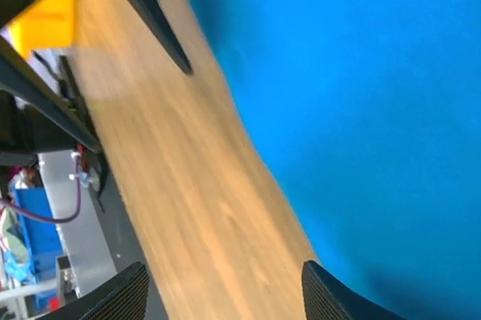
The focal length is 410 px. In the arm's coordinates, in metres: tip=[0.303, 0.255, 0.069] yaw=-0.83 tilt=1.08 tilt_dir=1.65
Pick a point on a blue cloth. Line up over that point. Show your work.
Blue cloth: pixel (398, 94)
Where the gripper would land: (318, 243)
Offset right in the image ≈ 0.037 m
Offset up in the image ≈ 0.061 m
Image right, in the arm's axes = (cos(yaw), sin(yaw)) = (cos(-0.83), sin(-0.83)) = (0.675, -0.738)
Image up, in the arm's axes = (-sin(yaw), cos(yaw)) = (0.738, 0.675)
Move = offset right × image right + offset up × image up = 0.037 × (0.675, -0.738) + 0.061 × (0.738, 0.675) = (0.070, 0.014) m
Goal = tip + move = (0.303, 0.255) + (0.070, 0.014) = (0.373, 0.269) m
Length of the move = √(0.070² + 0.014²) = 0.071 m
Lined up to begin with (within 0.02 m)? 0.071 ≥ 0.02, so no
